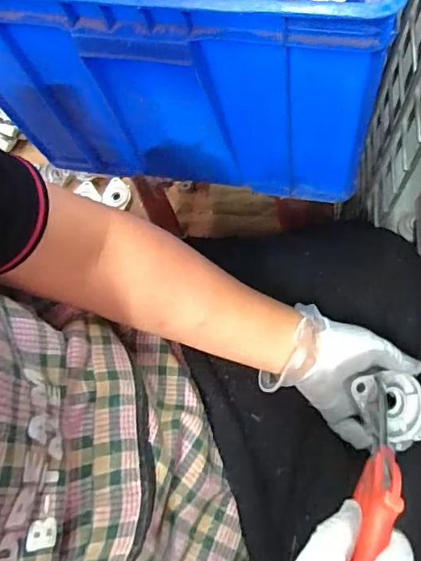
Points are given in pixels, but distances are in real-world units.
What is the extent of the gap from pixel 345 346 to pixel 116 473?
0.716ft

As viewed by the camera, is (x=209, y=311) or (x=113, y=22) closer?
(x=113, y=22)

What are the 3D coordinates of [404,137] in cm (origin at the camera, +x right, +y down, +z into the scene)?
(19.5, -14.2, 41.5)

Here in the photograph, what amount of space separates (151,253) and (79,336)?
83 mm

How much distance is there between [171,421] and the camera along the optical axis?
0.430 m

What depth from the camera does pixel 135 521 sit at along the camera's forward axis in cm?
37.7

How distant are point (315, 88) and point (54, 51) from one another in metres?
0.229

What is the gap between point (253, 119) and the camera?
424 mm

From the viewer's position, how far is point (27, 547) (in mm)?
301

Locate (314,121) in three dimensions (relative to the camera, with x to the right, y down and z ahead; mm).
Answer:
(100, -152, 404)

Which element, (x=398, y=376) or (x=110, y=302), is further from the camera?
(x=398, y=376)

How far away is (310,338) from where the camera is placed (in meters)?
0.440

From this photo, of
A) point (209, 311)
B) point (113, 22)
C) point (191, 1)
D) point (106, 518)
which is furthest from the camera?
point (209, 311)

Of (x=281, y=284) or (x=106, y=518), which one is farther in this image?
(x=281, y=284)

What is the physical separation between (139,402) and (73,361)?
0.208ft

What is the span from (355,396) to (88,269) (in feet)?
0.942

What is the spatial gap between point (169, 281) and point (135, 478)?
0.135 m

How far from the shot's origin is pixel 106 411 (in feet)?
1.299

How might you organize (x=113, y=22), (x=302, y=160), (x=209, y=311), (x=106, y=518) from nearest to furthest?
(x=113, y=22), (x=106, y=518), (x=209, y=311), (x=302, y=160)

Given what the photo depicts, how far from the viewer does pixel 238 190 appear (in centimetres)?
107.4

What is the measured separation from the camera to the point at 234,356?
17.91 inches

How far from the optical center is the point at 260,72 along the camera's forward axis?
0.344 metres

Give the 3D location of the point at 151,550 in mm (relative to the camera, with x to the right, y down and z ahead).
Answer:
(-36, 178, 400)
